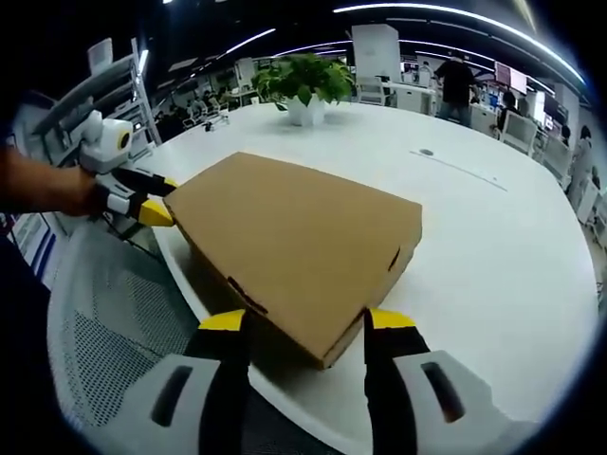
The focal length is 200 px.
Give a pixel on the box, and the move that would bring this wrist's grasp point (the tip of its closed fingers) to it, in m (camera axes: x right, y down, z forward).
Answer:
(294, 242), offset (-0.018, -0.043, 0.015)

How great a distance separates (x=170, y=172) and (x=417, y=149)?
2.699 feet

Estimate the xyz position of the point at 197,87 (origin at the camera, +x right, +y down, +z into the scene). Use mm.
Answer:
(-3491, -4492, 4727)

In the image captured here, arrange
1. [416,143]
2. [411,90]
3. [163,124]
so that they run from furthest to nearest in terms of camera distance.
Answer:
[411,90] → [163,124] → [416,143]

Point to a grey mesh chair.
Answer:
(104, 323)

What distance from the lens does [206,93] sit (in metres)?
4.900

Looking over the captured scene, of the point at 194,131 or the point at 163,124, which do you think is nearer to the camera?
the point at 194,131

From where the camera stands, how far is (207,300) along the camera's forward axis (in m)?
0.220

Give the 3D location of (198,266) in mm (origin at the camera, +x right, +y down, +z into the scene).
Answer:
(-157, 63, 264)

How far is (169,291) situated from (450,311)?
0.370 metres

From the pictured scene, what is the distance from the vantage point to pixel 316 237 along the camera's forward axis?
5.60 inches

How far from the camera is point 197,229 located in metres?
0.173

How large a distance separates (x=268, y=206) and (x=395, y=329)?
0.144 m

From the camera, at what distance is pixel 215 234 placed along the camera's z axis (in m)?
0.164

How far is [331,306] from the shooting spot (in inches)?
3.98

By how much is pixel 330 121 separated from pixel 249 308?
0.771m

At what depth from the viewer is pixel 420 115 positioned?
2.547 ft

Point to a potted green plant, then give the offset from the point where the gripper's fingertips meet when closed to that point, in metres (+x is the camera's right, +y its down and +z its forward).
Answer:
(303, 81), offset (-0.012, -0.530, 0.417)

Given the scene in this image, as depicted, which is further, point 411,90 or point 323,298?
point 411,90

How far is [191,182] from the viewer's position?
25.7cm
